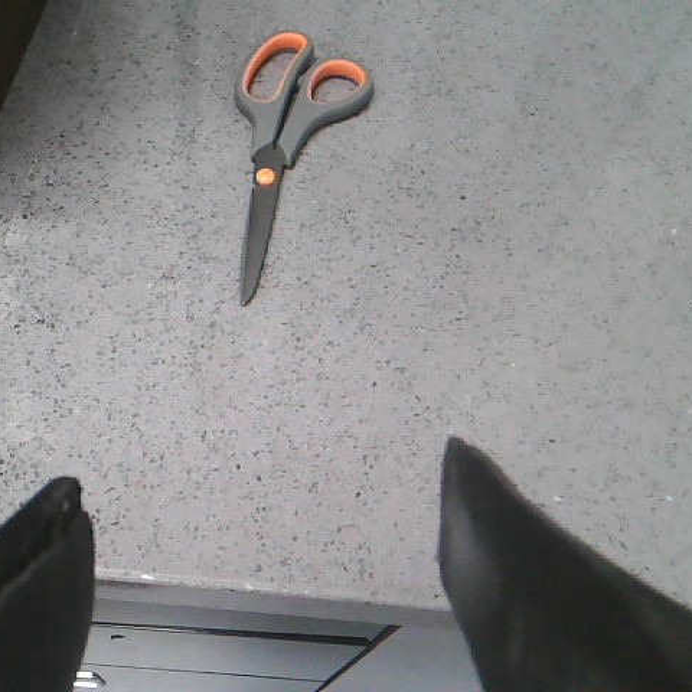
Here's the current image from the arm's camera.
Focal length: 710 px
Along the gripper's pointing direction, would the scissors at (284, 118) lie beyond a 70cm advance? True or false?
False
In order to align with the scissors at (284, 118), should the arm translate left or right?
Right, no doubt.
